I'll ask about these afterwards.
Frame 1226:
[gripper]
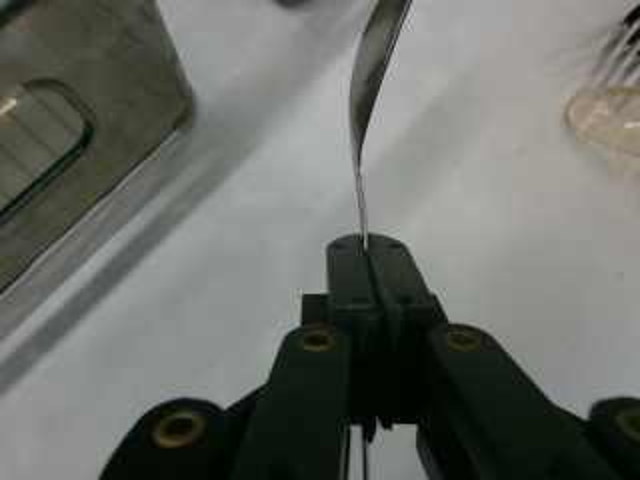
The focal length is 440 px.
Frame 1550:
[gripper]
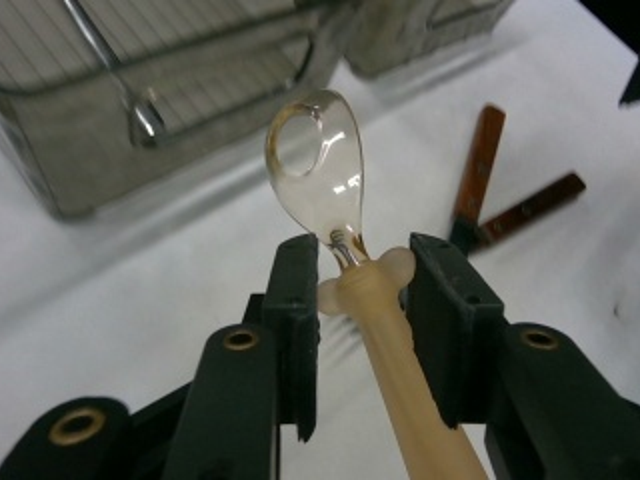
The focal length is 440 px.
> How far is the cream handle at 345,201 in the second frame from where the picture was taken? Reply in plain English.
101 mm from the camera.
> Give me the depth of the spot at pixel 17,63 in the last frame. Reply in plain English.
The depth is 197 mm.
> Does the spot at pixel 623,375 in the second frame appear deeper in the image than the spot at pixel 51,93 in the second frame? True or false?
True
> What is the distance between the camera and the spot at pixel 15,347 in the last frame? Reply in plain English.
Looks like 153 mm.
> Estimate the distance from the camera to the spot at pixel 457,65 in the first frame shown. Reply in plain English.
The depth is 167 mm.
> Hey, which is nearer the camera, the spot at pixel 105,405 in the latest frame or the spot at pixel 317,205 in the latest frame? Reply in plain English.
Looks like the spot at pixel 105,405 in the latest frame.
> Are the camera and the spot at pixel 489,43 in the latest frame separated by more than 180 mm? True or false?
True
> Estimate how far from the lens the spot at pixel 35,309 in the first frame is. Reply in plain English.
I'd say 142 mm.
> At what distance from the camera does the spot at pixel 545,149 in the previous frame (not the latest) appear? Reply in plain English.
Looks like 162 mm.
